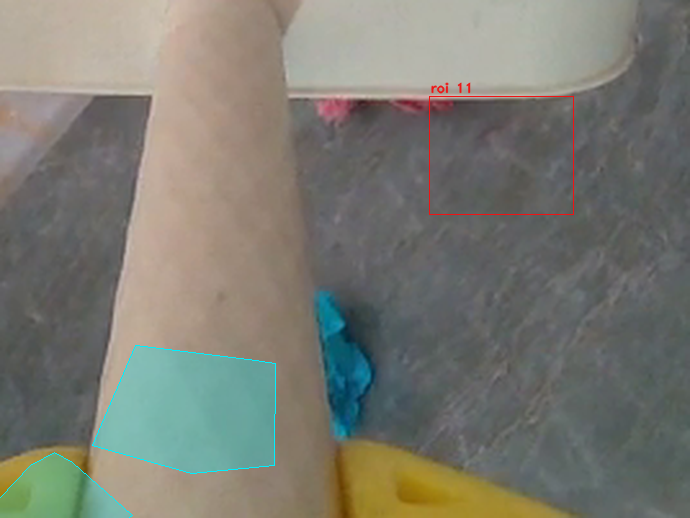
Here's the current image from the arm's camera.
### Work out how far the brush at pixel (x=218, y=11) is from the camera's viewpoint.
I'd say 15.2 cm.

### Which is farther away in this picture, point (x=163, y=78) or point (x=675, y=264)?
I'd go with point (x=675, y=264).

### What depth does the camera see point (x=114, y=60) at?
Roughly 16.9 cm from the viewpoint.

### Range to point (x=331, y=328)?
Its depth is about 39.0 cm.

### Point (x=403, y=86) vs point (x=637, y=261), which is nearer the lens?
Closer: point (x=403, y=86)

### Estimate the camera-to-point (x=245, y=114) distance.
Around 12.8 cm.

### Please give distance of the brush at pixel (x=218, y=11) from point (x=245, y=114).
3.2 cm

